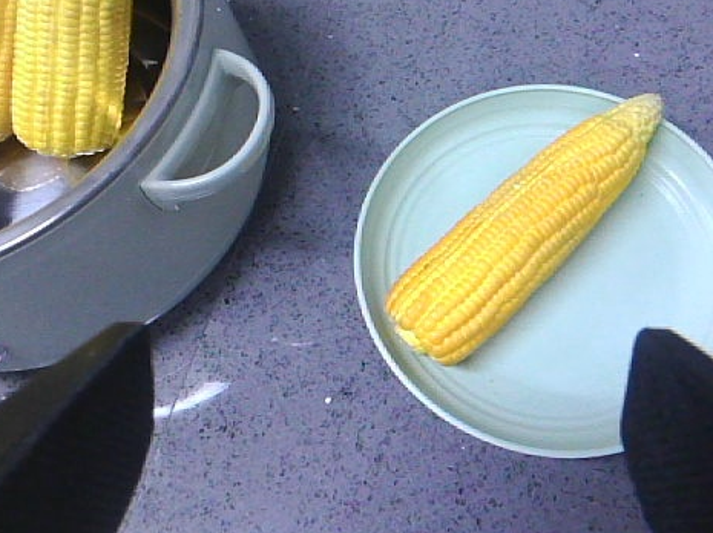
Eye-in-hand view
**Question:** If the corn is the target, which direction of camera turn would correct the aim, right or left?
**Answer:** right

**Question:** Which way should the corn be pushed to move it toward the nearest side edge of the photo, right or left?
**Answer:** right

